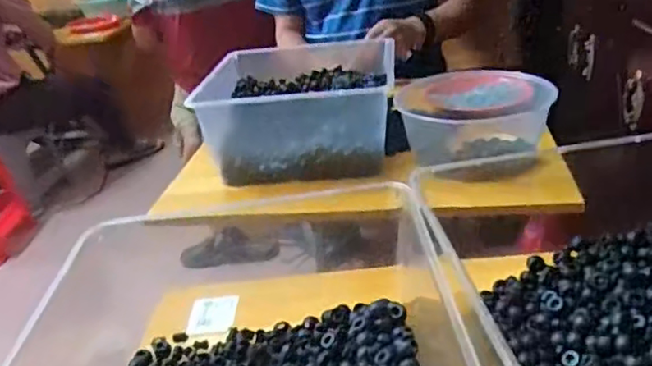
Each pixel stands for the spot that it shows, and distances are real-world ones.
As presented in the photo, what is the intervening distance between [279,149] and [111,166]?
1.726 metres

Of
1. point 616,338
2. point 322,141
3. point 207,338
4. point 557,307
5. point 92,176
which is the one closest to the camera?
point 616,338

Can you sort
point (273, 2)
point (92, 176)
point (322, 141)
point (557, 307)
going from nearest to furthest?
1. point (557, 307)
2. point (322, 141)
3. point (273, 2)
4. point (92, 176)

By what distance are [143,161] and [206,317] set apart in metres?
2.007

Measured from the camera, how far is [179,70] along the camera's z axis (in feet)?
6.752

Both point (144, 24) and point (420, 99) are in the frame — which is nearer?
point (420, 99)

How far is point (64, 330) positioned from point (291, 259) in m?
0.613

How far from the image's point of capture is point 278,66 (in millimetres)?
1420

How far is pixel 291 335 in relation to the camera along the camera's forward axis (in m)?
0.584

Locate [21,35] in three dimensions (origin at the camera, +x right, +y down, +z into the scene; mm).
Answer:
(-1174, -569, 2411)

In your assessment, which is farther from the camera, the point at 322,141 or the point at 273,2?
the point at 273,2

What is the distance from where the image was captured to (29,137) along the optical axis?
2537 millimetres

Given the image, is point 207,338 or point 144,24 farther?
point 144,24

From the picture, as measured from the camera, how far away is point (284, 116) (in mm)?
997

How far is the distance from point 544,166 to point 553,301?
14.93 inches

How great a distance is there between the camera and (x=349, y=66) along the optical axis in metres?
1.348

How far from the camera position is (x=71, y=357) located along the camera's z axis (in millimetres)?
1638

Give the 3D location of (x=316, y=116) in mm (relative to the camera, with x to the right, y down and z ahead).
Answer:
(-15, -107, 1009)

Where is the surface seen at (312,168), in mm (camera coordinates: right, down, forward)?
(-20, -22, 943)

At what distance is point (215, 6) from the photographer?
77.05 inches

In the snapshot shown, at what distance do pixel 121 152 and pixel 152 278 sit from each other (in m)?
1.030

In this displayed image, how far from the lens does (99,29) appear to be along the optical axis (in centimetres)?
268.1

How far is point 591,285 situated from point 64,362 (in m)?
1.466
